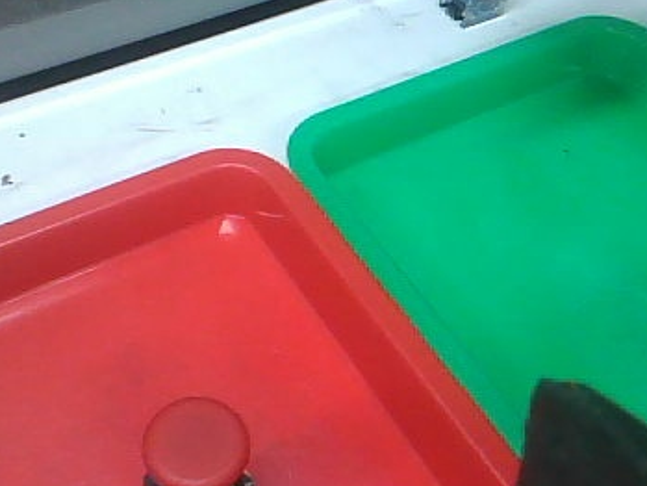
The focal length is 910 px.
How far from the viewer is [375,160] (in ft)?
1.717

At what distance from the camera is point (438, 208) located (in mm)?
503

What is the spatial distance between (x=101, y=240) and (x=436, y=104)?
0.694 ft

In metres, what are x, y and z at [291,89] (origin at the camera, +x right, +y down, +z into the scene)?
(-0.019, -0.094, 0.555)

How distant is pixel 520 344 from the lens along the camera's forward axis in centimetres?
45.3

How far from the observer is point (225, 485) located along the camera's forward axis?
31.3cm

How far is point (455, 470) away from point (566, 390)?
30.3 centimetres

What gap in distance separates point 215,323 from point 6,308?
0.102 m

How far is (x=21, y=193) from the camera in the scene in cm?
48.2

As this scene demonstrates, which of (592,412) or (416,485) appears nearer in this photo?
(592,412)

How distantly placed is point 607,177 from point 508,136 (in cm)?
5.9

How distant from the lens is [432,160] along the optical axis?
52.6 centimetres

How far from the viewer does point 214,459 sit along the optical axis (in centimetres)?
31.7

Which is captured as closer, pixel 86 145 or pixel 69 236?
pixel 69 236

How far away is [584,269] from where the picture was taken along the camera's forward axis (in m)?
0.485

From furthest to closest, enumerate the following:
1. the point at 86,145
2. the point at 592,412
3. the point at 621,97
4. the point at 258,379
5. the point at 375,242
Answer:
1. the point at 621,97
2. the point at 86,145
3. the point at 375,242
4. the point at 258,379
5. the point at 592,412

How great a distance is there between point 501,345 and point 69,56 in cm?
30.4

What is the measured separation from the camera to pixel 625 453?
0.295 feet

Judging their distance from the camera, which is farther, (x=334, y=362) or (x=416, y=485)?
(x=334, y=362)

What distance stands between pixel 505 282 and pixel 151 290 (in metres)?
0.181

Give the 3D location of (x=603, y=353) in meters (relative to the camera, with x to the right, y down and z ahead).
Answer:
(0.135, 0.053, 0.454)

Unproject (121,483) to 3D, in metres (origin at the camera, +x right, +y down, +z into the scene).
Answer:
(-0.086, 0.103, 0.386)

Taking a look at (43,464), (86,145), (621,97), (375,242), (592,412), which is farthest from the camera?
(621,97)
